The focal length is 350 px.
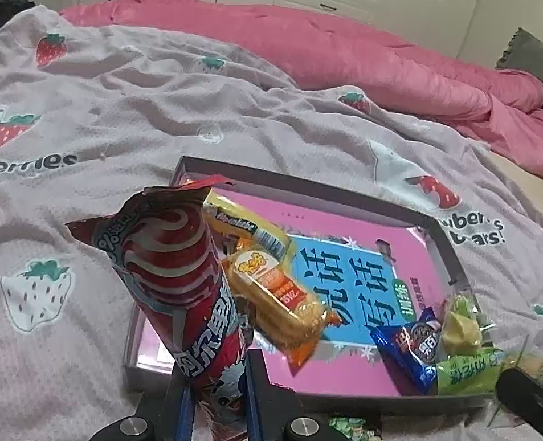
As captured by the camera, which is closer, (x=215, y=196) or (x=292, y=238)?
(x=215, y=196)

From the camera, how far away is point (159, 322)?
0.270 feet

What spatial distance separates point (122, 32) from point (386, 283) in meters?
0.571

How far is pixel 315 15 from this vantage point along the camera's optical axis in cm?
122.2

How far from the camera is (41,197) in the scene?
262 millimetres

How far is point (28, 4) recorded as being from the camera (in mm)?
1374

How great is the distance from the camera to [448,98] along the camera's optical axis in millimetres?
848

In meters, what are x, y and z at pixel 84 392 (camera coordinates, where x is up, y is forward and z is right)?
(-0.100, 0.168, -0.109)

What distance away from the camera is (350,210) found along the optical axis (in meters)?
0.387

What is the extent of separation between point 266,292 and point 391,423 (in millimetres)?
139

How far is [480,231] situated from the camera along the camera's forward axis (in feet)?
1.431

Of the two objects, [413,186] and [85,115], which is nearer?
[85,115]

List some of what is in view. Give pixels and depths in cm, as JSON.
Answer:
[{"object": "orange cracker packet", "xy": [276, 302], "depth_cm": 24.0}, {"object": "long red snack packet", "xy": [182, 288], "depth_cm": 7.9}, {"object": "blue packet", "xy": [412, 348], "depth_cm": 24.6}, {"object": "shallow tray", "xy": [315, 188], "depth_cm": 37.4}, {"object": "pink quilt", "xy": [372, 54], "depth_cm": 78.7}, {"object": "green packet", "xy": [466, 368], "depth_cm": 22.5}]

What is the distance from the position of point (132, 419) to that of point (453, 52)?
3323mm

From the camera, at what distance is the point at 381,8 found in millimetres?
2288

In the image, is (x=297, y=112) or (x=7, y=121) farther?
(x=297, y=112)

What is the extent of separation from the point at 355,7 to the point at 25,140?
2.680m

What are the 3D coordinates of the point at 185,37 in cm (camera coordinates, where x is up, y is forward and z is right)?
(33.5, 56.3, -14.2)
